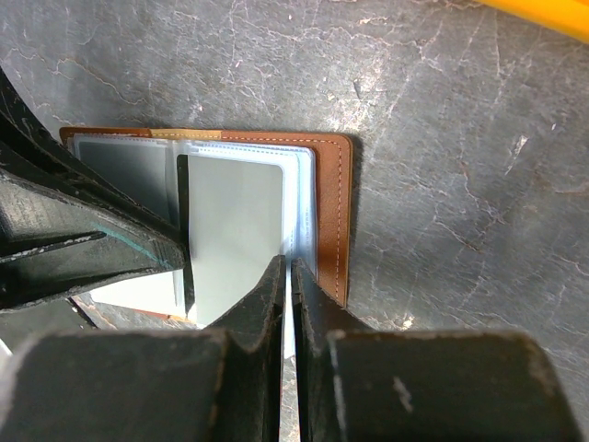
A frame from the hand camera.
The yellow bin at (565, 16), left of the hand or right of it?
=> Pretty sure it's right.
